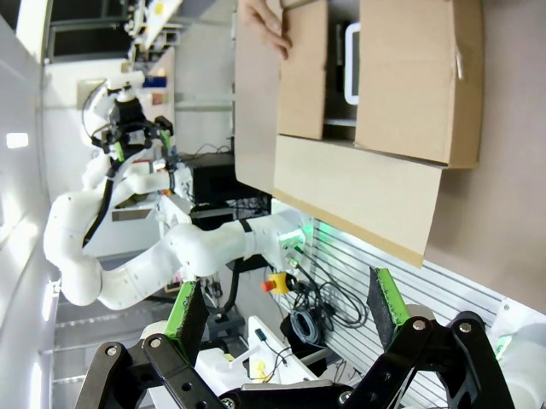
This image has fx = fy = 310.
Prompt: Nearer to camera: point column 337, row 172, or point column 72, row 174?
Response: point column 337, row 172

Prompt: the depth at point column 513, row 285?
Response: 31.6 cm

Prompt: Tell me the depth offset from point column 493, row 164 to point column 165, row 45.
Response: 193.4 cm

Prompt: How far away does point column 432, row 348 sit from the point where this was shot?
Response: 8.4 cm

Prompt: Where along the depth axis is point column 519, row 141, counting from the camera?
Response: 29.8 cm

